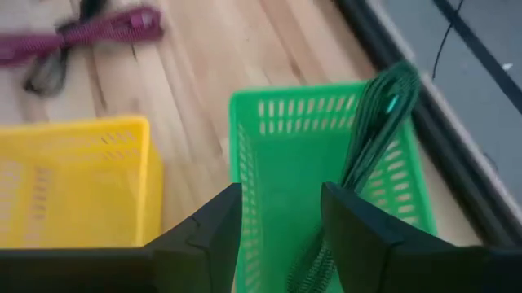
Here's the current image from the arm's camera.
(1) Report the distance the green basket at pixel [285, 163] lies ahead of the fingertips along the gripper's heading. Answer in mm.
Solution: Roughly 104 millimeters
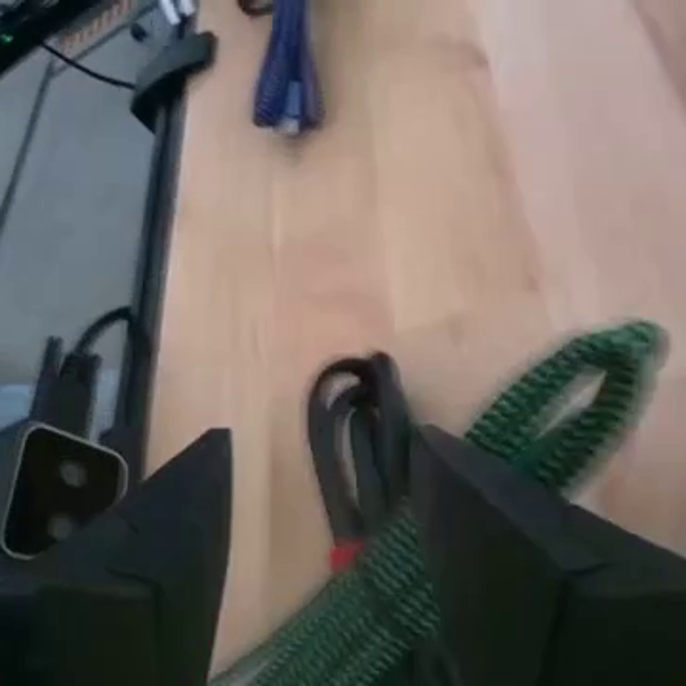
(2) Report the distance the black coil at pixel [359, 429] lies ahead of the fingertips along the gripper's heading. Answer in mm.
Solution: Roughly 51 millimeters
